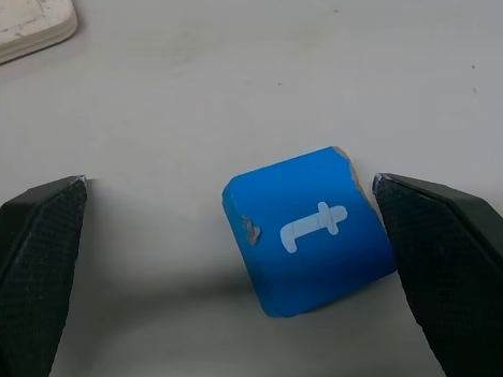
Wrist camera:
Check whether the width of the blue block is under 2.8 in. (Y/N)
Y.

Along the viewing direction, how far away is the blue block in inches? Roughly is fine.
Roughly 4 in.

